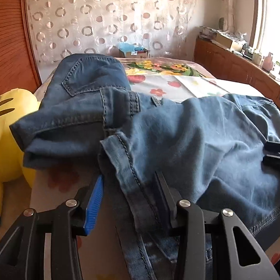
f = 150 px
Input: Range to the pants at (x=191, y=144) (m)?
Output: 0.132 metres
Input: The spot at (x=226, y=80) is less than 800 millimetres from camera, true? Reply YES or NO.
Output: NO
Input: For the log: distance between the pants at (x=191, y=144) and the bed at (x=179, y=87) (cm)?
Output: 23.9 centimetres
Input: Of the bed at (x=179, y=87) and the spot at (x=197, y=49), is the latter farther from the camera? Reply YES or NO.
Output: YES
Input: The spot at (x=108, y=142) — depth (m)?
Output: 0.118 metres
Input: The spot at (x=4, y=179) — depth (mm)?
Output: 277 millimetres
